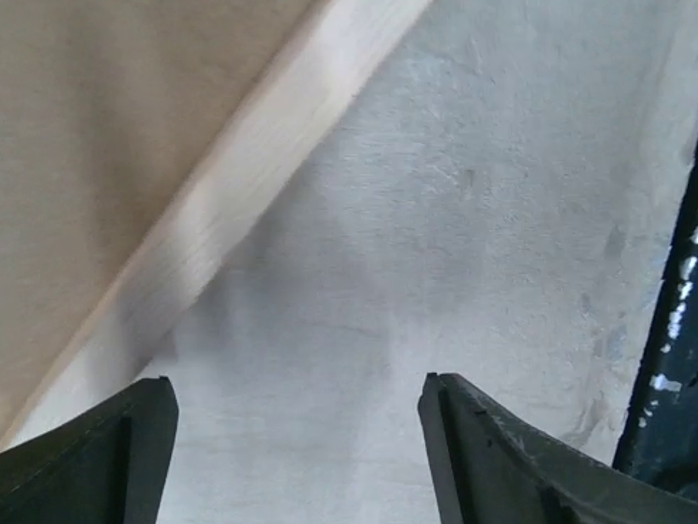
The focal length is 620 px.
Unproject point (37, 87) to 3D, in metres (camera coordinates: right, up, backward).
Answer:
(-0.059, 0.033, -0.115)

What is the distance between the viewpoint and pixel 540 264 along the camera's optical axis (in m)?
0.168

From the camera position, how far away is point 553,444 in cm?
9.7

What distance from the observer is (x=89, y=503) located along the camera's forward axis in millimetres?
95

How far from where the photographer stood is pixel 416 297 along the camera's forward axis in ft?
0.536

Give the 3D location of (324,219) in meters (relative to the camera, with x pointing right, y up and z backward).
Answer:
(-0.006, 0.010, -0.146)

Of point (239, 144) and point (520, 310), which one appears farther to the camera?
point (520, 310)

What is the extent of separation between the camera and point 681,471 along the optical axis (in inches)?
8.57

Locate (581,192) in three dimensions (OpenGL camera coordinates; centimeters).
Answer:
(6.0, 1.8, -16.0)

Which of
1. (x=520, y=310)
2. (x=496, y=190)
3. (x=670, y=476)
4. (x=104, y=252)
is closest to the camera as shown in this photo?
(x=104, y=252)

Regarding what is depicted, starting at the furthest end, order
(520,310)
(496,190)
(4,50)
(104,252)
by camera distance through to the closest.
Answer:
(520,310) > (496,190) > (104,252) > (4,50)

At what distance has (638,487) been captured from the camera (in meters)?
0.082

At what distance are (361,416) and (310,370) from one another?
24 mm

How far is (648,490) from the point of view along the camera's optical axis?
80 mm

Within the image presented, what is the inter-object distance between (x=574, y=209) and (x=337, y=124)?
6.9 cm

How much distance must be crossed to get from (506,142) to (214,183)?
69mm

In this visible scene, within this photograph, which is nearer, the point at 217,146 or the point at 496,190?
the point at 217,146

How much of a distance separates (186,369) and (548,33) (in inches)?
4.69

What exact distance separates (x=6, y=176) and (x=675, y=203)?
0.165 metres

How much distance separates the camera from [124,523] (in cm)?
11.0

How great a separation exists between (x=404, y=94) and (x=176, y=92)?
0.160 feet

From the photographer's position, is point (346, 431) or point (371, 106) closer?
point (371, 106)

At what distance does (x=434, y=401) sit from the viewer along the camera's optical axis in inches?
5.96
